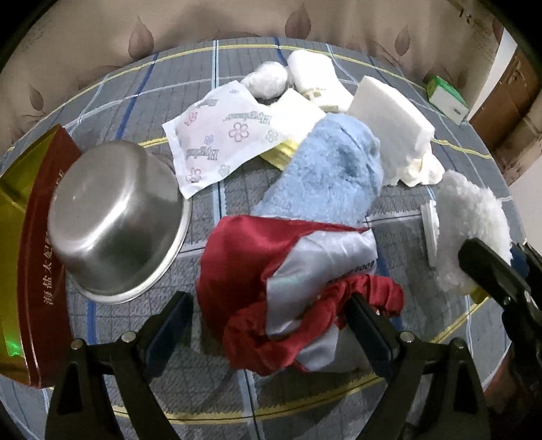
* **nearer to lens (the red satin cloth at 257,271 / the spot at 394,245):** The red satin cloth at 257,271
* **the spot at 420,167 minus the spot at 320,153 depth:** 1.5 in
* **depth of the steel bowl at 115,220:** 3.5 in
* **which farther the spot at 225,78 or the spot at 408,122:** The spot at 225,78
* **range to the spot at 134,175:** 3.9 in
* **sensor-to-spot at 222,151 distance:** 5.2 in
